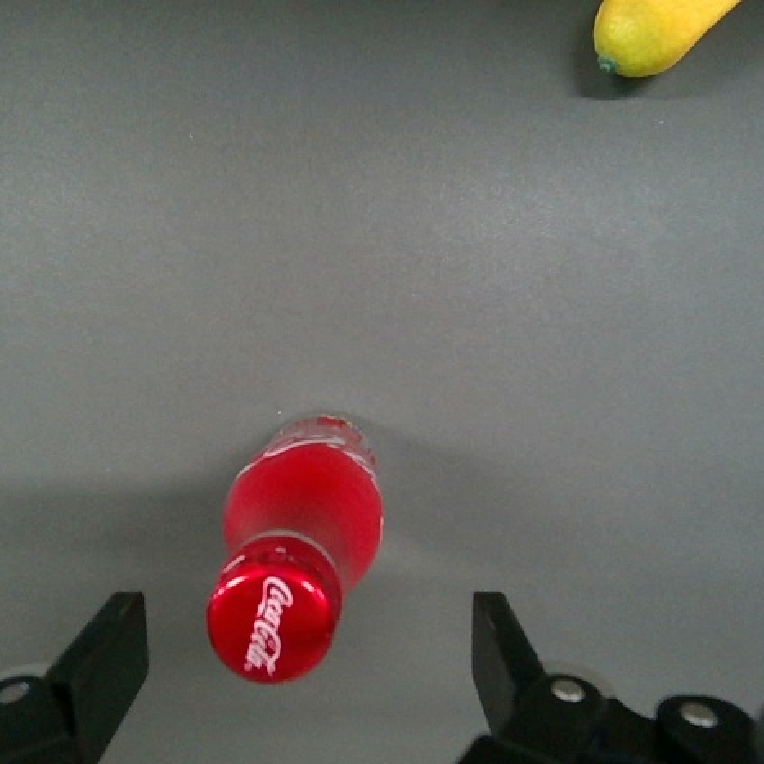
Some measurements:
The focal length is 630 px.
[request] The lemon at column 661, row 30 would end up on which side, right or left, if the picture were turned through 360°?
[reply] Right
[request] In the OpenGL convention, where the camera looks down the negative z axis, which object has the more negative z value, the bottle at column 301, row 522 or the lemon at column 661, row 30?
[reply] The lemon
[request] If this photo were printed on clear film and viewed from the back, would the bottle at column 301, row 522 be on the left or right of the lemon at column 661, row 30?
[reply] Right
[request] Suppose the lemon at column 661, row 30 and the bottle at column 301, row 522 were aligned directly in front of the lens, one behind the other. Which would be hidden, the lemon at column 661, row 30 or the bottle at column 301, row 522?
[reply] The lemon
